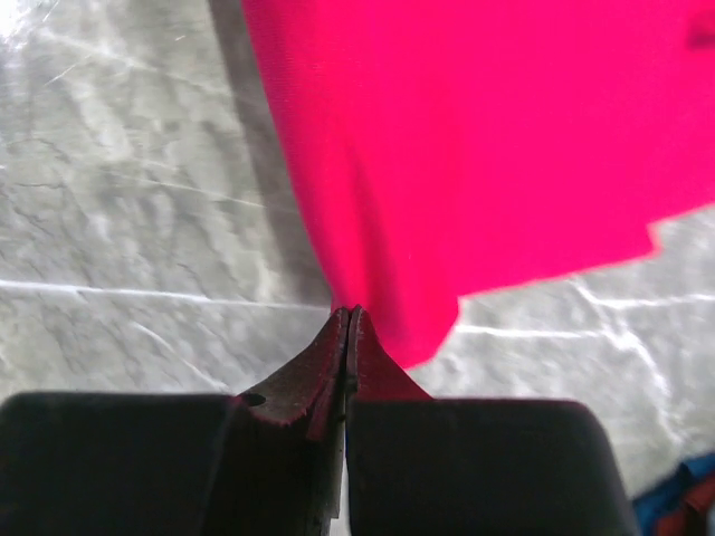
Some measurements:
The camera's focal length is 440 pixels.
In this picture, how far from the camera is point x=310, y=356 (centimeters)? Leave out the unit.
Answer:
10.1
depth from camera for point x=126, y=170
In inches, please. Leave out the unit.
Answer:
5.7
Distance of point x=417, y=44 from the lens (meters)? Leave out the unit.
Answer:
0.159
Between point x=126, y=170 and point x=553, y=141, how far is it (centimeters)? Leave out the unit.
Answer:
17.3
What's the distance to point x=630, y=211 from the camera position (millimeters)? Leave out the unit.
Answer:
231
